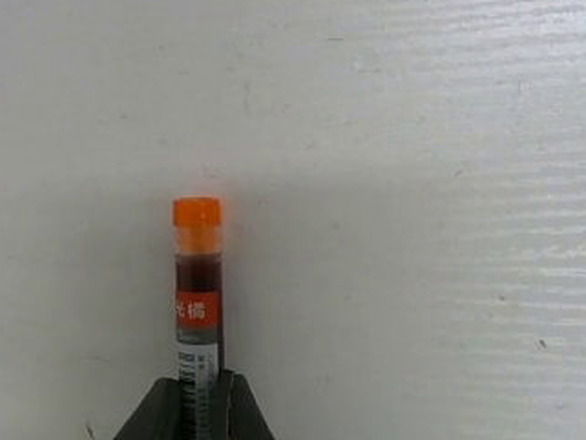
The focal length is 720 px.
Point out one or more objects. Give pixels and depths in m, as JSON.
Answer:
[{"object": "orange cap", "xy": [198, 212], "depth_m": 0.138}]

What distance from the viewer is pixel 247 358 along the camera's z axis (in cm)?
14.7

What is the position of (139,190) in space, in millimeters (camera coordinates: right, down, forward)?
(-31, -6, 147)

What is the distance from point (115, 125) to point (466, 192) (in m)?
0.070

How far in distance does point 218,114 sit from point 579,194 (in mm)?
68

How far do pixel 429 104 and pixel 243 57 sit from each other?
0.118ft

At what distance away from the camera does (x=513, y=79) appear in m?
0.135

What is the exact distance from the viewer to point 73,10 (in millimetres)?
145

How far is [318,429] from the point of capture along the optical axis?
14.7 cm

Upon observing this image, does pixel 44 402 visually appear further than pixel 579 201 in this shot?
Yes

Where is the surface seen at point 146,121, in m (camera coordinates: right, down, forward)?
(-0.029, -0.020, 0.145)

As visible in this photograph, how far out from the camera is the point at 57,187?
0.149 meters

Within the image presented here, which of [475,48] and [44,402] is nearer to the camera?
[475,48]

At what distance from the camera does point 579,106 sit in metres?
0.134

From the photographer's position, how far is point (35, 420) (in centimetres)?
15.6

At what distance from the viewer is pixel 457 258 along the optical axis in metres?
0.139

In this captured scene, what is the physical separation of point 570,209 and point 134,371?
0.303 ft
